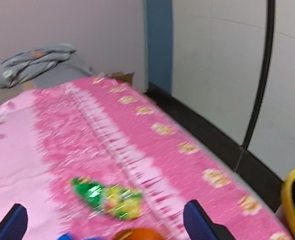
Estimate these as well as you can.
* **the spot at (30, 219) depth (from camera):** 0.24 m
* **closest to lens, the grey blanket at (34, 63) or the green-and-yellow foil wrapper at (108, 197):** the green-and-yellow foil wrapper
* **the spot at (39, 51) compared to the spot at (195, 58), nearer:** the spot at (39, 51)
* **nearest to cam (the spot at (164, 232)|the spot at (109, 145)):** the spot at (164, 232)
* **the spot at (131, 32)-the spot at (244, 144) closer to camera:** the spot at (244, 144)
